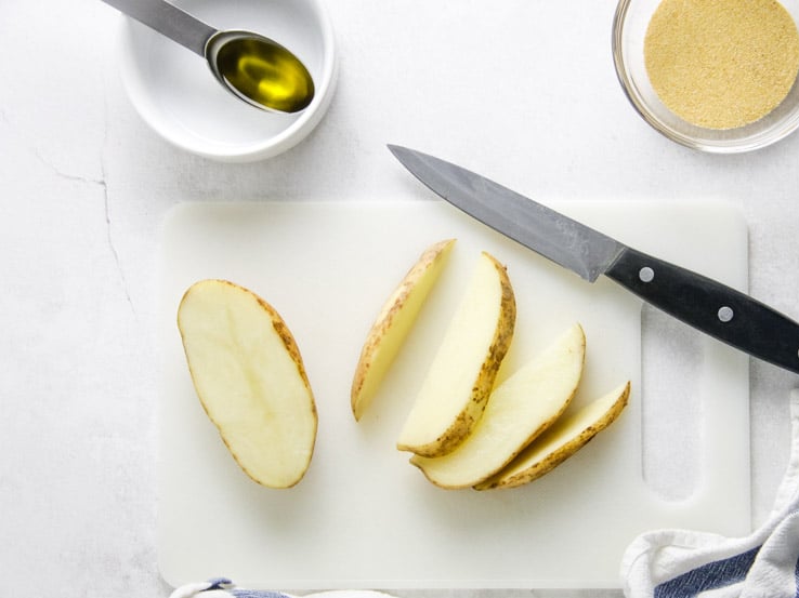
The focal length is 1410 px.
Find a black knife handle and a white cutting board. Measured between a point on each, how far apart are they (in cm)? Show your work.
Black knife handle: at (727, 316), depth: about 60.6 cm
White cutting board: at (362, 456), depth: about 62.4 cm
Gap in the image plane: about 17.1 cm
Depth gap = 62.4 - 60.6 = 1.8 cm
Total distance = sqrt(gap in the image plane^2 + depth gap^2) = sqrt(17.1^2 + 1.8^2) = 17.2 cm
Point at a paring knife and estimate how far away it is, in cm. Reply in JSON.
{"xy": [629, 268], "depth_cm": 60.7}
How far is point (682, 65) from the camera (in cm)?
61.4
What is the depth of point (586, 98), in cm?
63.0
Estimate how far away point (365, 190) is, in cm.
63.2
